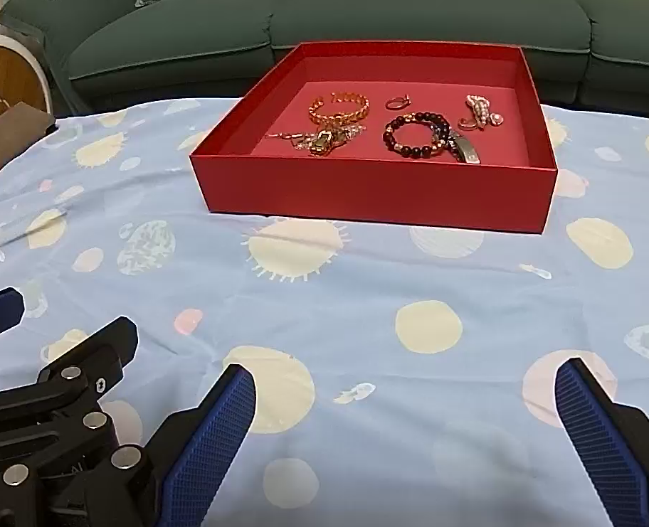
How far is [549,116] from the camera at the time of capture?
1.146 ft

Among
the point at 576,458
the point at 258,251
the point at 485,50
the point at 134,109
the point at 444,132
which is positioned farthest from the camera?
the point at 134,109

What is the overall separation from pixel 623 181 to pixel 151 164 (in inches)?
16.32

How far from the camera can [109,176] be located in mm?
393

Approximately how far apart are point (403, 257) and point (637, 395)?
15.3 centimetres

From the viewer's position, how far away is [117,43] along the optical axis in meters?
1.003

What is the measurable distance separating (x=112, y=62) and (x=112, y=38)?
86mm

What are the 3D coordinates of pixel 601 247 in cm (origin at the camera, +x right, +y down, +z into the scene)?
(17.1, -0.8, 23.3)

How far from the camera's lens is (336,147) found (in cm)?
35.6

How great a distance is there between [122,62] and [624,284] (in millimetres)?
1205

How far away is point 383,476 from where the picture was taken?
168 mm

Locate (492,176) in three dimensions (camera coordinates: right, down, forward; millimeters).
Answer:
(94, -49, 231)

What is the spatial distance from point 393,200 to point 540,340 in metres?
0.122

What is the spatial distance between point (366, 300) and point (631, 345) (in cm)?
14.6

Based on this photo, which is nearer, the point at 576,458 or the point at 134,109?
the point at 576,458

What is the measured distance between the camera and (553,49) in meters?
0.714

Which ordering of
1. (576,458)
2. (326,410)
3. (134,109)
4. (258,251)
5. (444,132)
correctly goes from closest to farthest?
1. (576,458)
2. (326,410)
3. (258,251)
4. (444,132)
5. (134,109)

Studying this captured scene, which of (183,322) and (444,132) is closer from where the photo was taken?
(183,322)

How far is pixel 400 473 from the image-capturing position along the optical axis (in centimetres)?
16.8

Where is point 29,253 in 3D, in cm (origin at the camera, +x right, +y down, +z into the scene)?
(-26.5, -0.5, 32.5)

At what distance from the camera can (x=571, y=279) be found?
0.724 feet

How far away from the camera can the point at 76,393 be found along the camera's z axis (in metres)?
0.112

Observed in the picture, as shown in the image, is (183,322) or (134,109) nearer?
(183,322)
